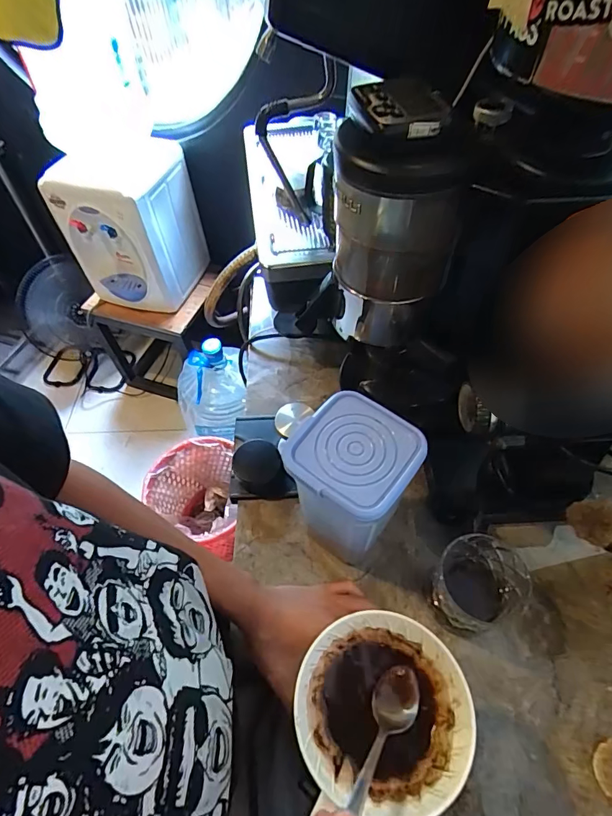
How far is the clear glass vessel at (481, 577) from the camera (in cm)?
45.1
